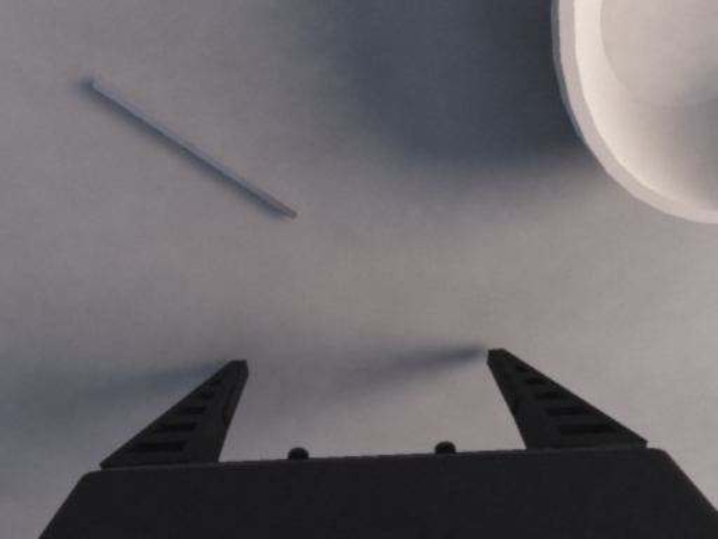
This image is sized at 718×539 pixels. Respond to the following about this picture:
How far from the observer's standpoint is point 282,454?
0.548 ft

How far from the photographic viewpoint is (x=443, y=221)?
0.127 m

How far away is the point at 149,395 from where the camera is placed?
0.497 ft

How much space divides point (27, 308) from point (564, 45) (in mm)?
173

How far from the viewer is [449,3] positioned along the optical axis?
0.337ft

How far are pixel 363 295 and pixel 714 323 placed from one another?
13.2 centimetres

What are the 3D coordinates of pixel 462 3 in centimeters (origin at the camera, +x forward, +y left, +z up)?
(10.3, -2.7, 6.9)

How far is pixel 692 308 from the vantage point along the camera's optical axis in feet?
0.474

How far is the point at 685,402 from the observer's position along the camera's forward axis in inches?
6.43

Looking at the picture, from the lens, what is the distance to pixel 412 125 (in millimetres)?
115

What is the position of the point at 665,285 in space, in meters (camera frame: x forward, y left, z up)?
(0.140, -0.108, -0.006)

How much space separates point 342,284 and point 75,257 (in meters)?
0.087

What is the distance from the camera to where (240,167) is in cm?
11.8

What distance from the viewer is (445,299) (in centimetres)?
13.9

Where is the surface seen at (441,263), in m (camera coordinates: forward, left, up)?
(0.133, -0.028, 0.002)

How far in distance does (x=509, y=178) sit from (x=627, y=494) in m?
0.085
